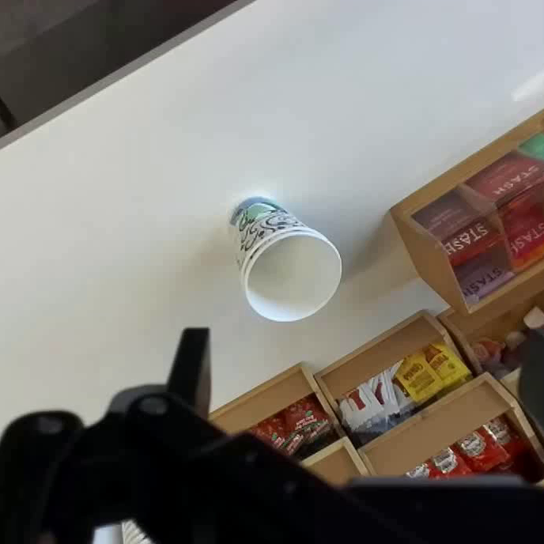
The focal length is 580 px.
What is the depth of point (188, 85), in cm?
51.1
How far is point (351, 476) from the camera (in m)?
0.576
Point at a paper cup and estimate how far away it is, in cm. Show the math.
Location: (288, 259)
Opposite edges: (231, 234), (328, 299)
Span in pixels = √((328 − 231)² + (299 − 234)²) = 117 px
Physical span ≈ 10.8 cm
Depth = focal length × physical span / span in pixels = 580 × 10.8 / 117 = 53.5 cm
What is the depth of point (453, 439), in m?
0.586
